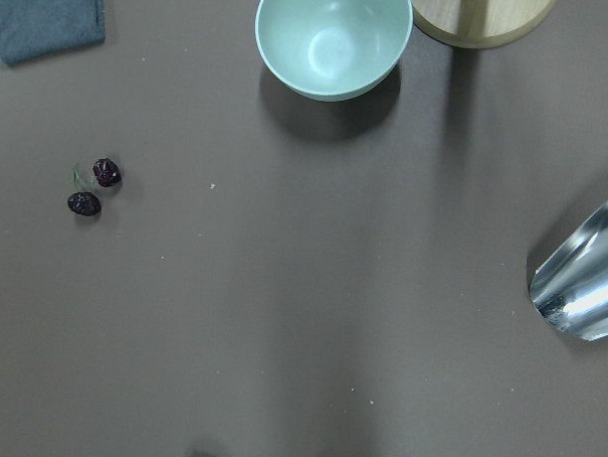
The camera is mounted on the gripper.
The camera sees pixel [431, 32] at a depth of 43.4 cm.
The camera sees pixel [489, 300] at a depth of 40.0 cm.
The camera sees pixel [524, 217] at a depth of 40.5 cm.
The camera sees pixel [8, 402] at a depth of 45.3 cm.
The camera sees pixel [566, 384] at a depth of 38.3 cm.
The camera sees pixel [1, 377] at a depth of 45.7 cm.
